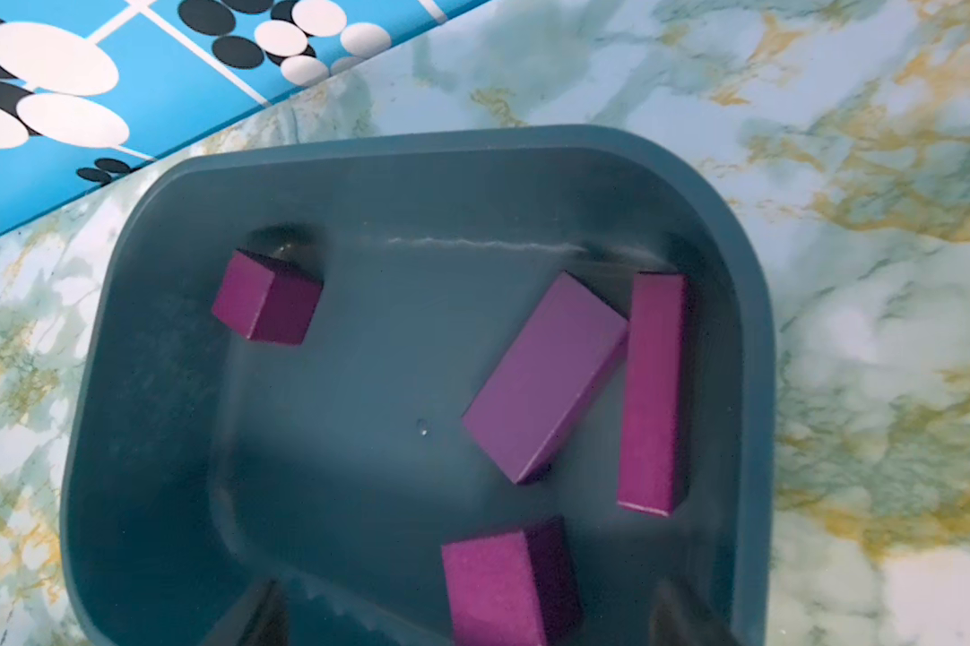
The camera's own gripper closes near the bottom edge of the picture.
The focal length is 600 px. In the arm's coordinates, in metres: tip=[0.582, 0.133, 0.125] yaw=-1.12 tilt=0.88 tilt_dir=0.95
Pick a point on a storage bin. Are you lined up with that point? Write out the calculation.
Storage bin: pixel (156, 416)
Spot straight below the gripper: (625, 540)
Error right in the image ≈ -0.187 m
Error up in the image ≈ 0.036 m
Image right, in the arm's axes = (cos(yaw), sin(yaw)) = (cos(-1.12), sin(-1.12)) = (0.436, -0.900)
Image up, in the arm's axes = (-sin(yaw), cos(yaw)) = (0.900, 0.436)
Move = error right × image right + error up × image up = -0.187 × (0.436, -0.900) + 0.036 × (0.900, 0.436) = (-0.049, 0.184) m
New position = tip + move = (0.582, 0.133) + (-0.049, 0.184) = (0.533, 0.317) m
Length of the move = √((-0.049)² + 0.184²) = 0.190 m
Lined up (within 0.02 m)? 0.190 ≥ 0.02, so no
